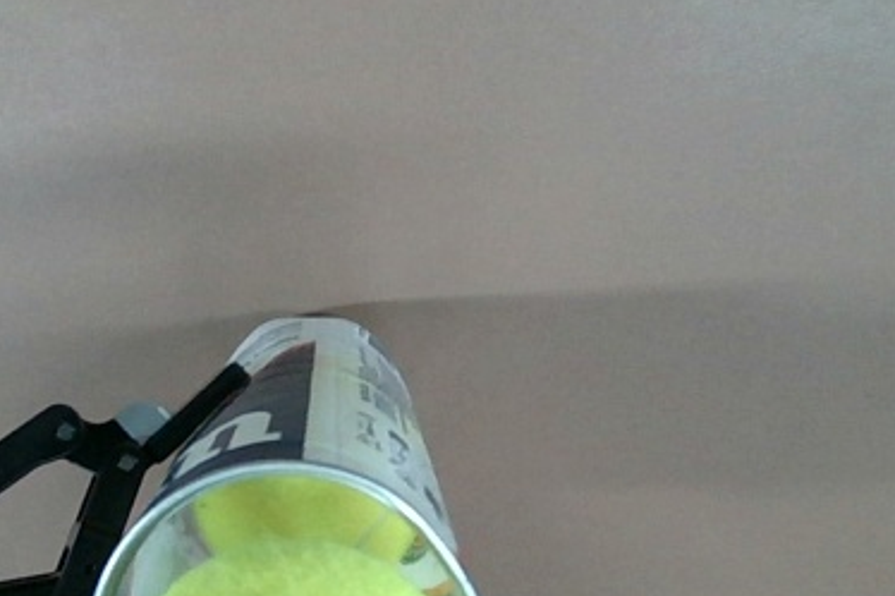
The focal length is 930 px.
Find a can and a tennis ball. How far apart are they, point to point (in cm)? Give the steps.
Can: at (317, 453), depth ~ 17.8 cm
Tennis ball: at (252, 508), depth ~ 17.3 cm
Offset in the image plane ~ 1.5 cm
Depth offset = 17.8 - 17.3 = 0.5 cm
Distance = sqrt(offset in the image plane**2 + depth offset**2) = sqrt(1.5**2 + 0.5**2) = 1.6 cm
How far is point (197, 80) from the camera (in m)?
0.35
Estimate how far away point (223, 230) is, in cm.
36.8
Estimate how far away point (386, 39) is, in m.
0.34
